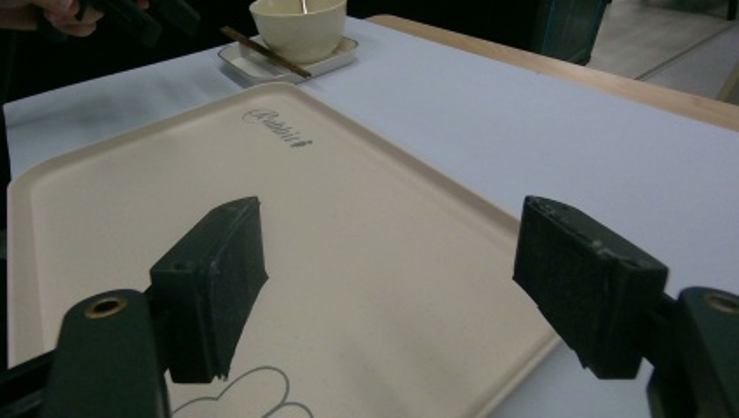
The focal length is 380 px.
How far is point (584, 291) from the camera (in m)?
0.075
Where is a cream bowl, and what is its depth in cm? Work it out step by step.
Location: (304, 35)
Edge pixels: (258, 32), (342, 32)
Apparent span = 342 − 258 = 84 px
Actual span ≈ 10.0 cm
Depth = focal length × actual span ÷ apparent span = 380 × 10.0 ÷ 84 = 45.2 cm
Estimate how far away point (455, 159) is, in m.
0.312
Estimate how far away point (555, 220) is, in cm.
8.6
